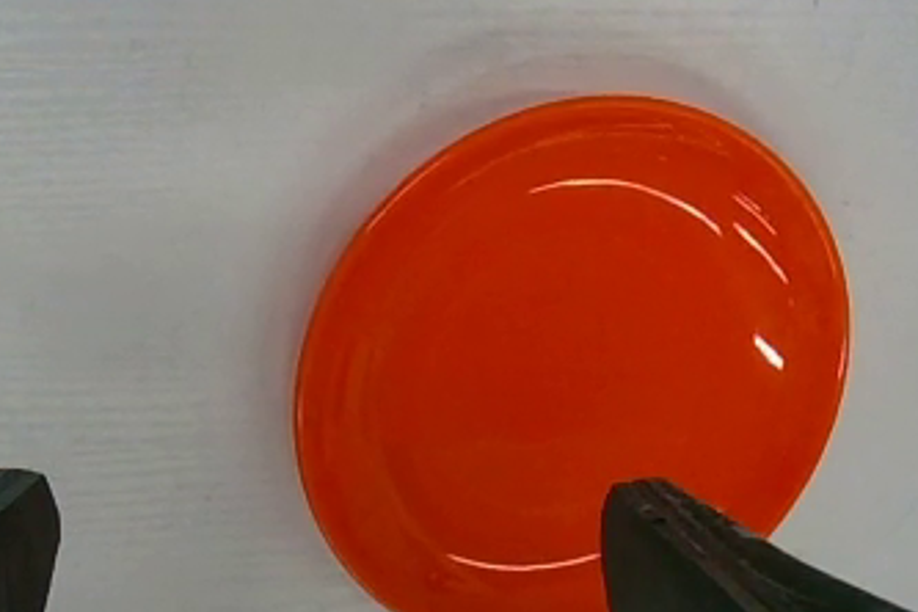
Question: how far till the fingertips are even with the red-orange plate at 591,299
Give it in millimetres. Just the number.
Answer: 107

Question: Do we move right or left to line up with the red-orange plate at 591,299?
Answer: right

